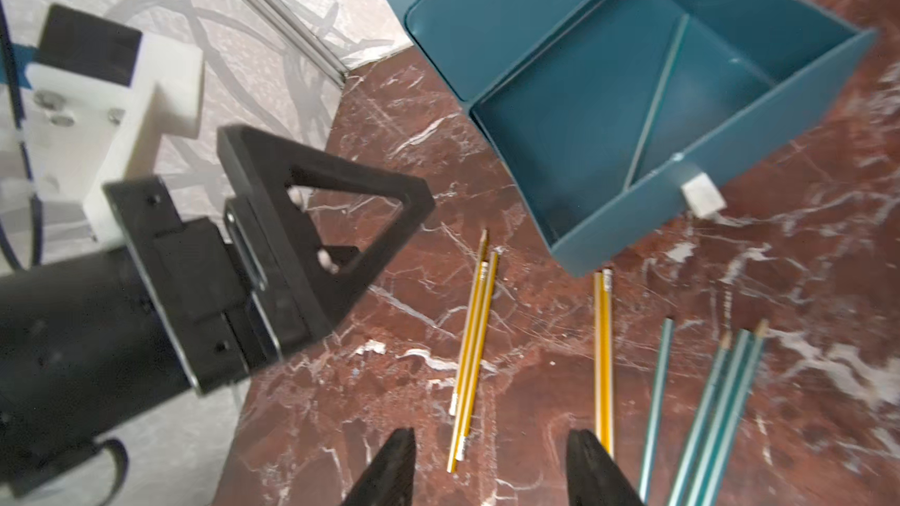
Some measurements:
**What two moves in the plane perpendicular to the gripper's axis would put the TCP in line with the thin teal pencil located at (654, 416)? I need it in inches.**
right by 4.8 inches, down by 5.5 inches

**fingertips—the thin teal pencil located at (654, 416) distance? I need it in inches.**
8.8 inches

